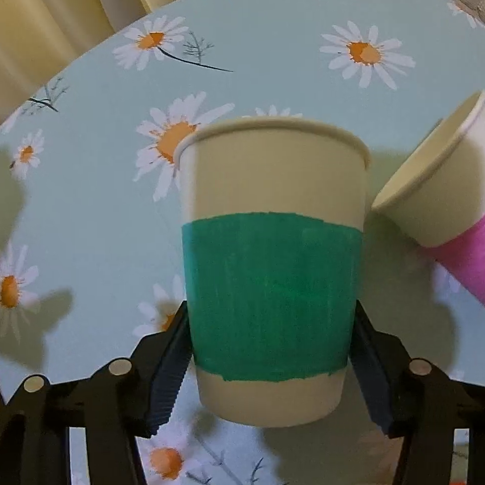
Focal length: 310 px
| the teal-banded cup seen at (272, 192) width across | 5.5cm |
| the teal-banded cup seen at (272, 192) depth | 8.2cm |
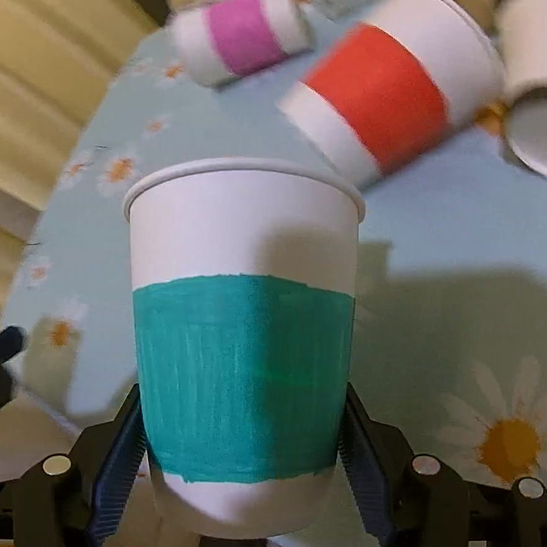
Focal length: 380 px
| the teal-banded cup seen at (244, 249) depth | 8.2cm |
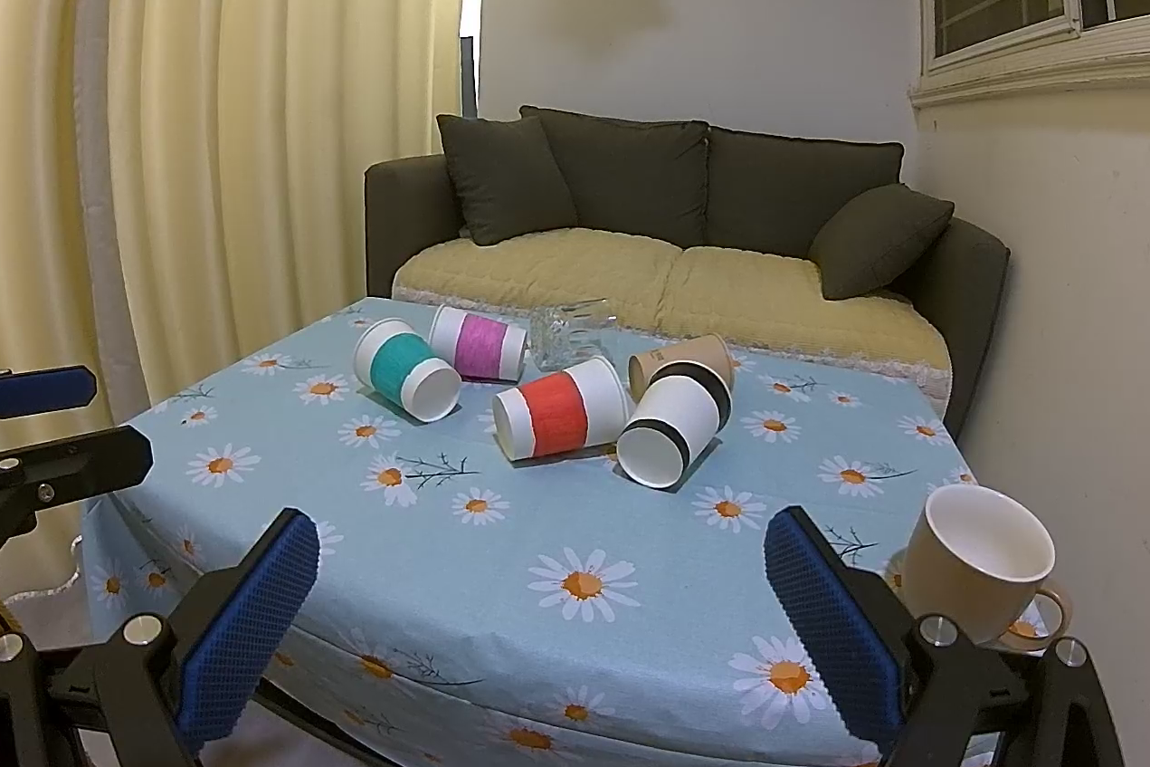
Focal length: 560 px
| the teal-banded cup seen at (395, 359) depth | 47.9cm |
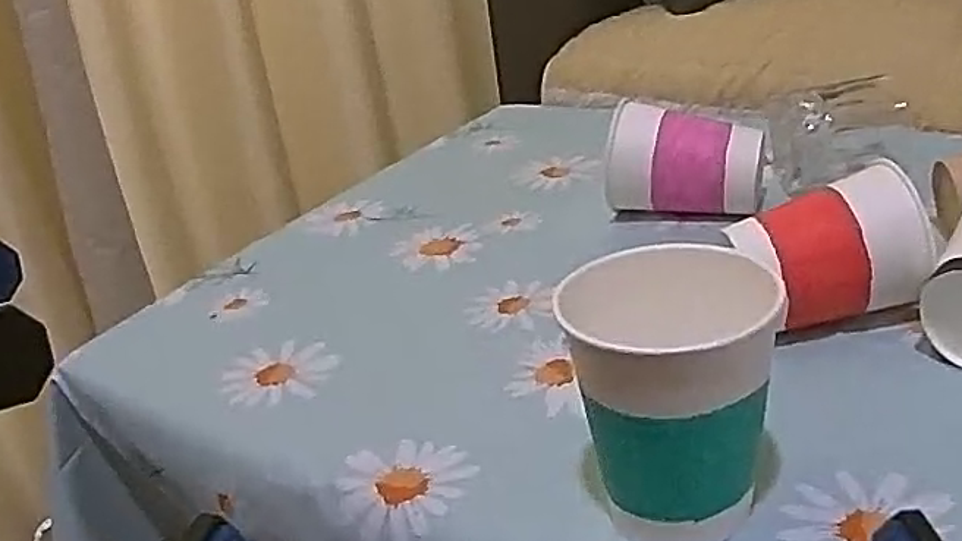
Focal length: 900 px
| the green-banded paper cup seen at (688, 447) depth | 28.0cm |
